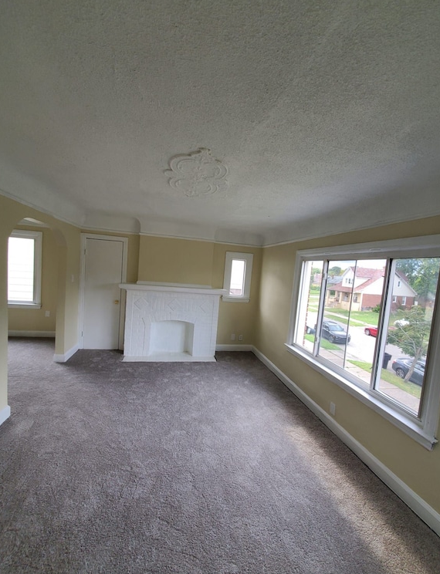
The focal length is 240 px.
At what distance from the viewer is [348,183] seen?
1.93 meters

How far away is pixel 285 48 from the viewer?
836 millimetres

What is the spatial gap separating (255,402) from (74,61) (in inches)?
133

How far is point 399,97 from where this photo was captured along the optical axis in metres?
0.98

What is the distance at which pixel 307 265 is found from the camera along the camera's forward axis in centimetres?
354

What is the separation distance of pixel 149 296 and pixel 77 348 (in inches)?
62.6

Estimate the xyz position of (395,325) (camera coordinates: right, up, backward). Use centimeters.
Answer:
(155, -33, -212)

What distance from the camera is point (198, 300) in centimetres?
449

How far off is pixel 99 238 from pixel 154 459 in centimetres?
358

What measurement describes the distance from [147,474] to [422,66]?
2830 mm

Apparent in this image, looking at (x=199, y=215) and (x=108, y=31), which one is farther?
(x=199, y=215)

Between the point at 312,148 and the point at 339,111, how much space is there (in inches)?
13.9

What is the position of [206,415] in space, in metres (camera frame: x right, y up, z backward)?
(-0.15, -1.45, -2.80)

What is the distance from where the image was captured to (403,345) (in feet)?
6.73

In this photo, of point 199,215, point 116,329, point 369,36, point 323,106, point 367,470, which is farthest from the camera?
point 116,329

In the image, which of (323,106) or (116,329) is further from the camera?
(116,329)

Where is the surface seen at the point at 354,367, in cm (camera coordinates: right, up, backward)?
(142, -84, -255)

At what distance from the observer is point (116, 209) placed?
3718mm

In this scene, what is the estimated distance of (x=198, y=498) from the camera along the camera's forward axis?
5.87 ft

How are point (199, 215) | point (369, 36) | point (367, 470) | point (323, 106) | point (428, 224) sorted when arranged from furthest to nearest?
point (199, 215) > point (367, 470) > point (428, 224) > point (323, 106) > point (369, 36)

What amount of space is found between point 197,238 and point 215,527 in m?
3.90

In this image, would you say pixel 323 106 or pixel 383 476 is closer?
pixel 323 106

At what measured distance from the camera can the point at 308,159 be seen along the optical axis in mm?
1606
